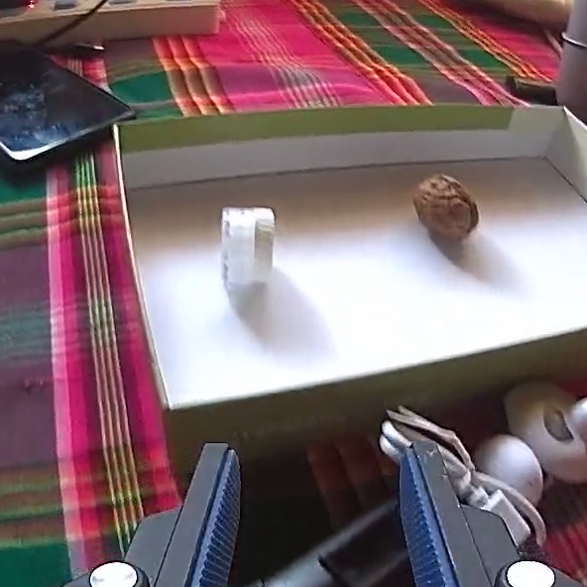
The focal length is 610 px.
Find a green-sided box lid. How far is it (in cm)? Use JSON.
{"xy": [417, 391], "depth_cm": 18.0}
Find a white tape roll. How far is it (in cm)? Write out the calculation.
Location: (248, 245)
Opposite edges: (247, 207), (247, 292)
Size in the image = 292 - 207 = 85 px
True size ≈ 3.2 cm
Depth = focal length * true size / size in the image = 610 * 3.2 / 85 = 23.0 cm
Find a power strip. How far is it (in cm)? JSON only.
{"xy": [50, 14], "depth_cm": 36.2}
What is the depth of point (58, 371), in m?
0.194
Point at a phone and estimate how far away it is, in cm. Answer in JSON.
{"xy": [31, 106], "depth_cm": 29.4}
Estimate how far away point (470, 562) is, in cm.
8.1
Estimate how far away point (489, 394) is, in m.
0.196
